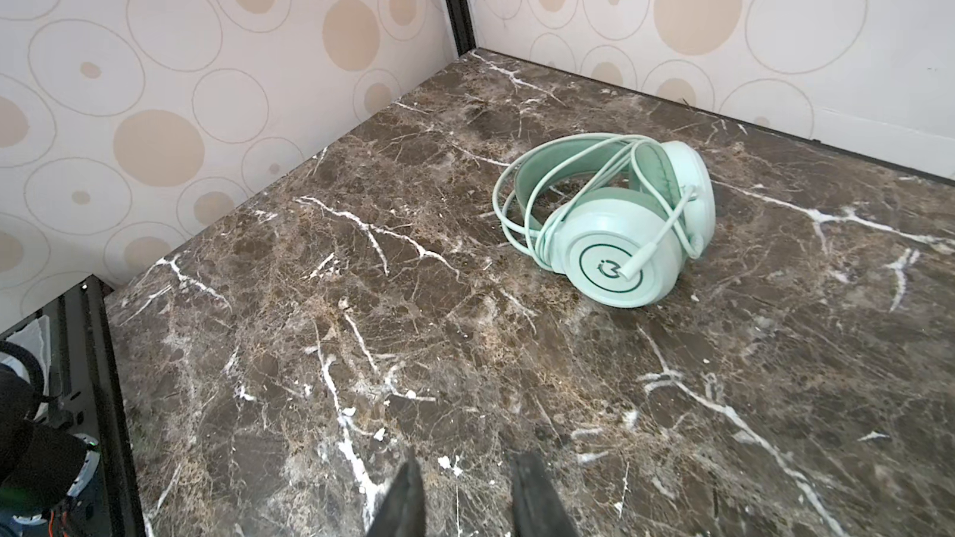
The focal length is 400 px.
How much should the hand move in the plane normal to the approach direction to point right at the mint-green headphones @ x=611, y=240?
11.3 cm to the right, 4.7 cm down.
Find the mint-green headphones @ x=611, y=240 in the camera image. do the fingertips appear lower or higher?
Lower.
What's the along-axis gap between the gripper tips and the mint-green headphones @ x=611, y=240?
21.7 cm.
